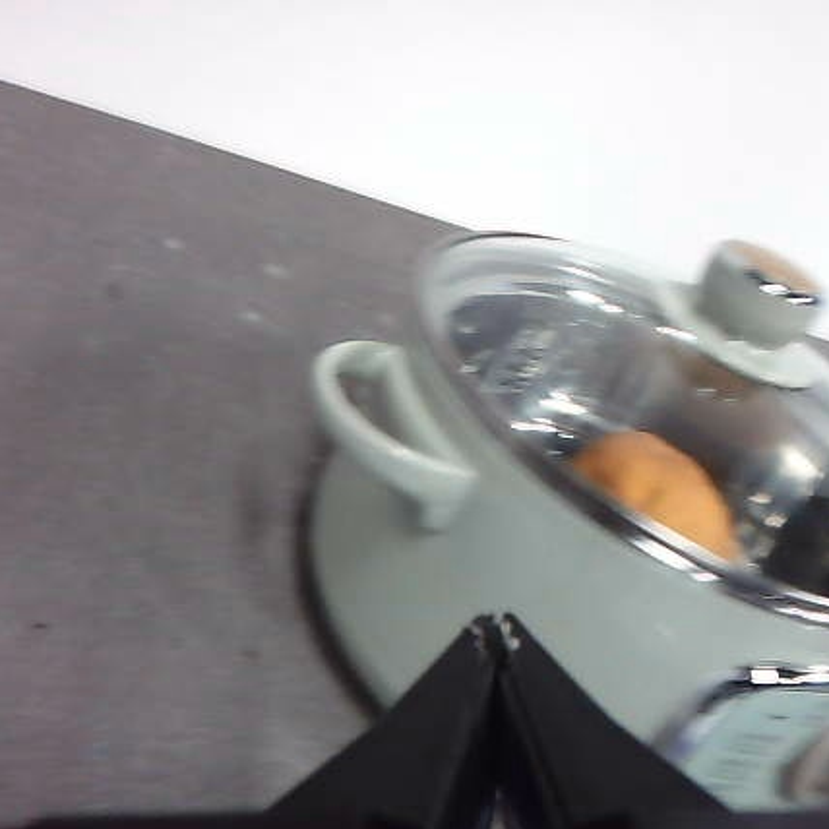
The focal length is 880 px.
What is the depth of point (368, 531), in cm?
30.6
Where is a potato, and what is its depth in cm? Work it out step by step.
Location: (655, 491)
Endpoints: (595, 443), (735, 531)
Span in the image = √((735 - 595)² + (531 - 443)²) = 165 px
Actual span ≈ 6.9 cm
Depth = focal length × actual span / span in the image = 880 × 6.9 / 165 = 36.8 cm
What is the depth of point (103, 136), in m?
0.650
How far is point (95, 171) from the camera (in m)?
0.601
